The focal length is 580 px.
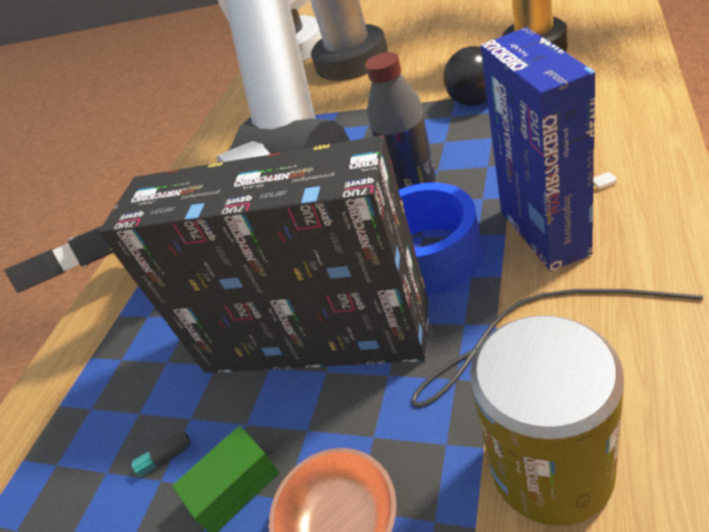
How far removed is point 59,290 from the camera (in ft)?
6.515

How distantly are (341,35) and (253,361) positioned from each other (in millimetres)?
524

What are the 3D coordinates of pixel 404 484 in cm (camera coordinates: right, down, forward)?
(3.3, 14.4, 38.0)

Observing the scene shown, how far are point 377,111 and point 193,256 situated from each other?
224mm

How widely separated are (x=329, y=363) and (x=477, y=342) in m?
0.118

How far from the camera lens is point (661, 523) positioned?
32.5 centimetres

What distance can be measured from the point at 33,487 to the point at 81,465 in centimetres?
4.1

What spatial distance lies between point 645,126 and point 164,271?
0.481m

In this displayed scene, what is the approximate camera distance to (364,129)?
0.719 metres

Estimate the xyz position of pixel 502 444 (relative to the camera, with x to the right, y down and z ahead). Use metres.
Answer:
(0.076, 0.091, 0.293)

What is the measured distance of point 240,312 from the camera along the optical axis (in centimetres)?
43.1

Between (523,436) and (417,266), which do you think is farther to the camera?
(417,266)

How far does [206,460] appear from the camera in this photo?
39.9 centimetres

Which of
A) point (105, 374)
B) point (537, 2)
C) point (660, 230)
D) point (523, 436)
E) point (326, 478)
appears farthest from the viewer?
point (537, 2)

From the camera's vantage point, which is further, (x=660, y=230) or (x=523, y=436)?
(x=660, y=230)

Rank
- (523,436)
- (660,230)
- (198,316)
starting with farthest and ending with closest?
(660,230)
(198,316)
(523,436)

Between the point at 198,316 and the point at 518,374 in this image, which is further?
the point at 198,316

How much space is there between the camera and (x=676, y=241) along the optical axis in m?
0.464

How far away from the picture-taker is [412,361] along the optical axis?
44.7cm

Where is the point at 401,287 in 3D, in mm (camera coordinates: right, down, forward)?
(32, 15, 389)

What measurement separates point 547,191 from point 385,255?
0.138 meters

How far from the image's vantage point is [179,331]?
1.502 ft

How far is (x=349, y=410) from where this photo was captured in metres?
0.432
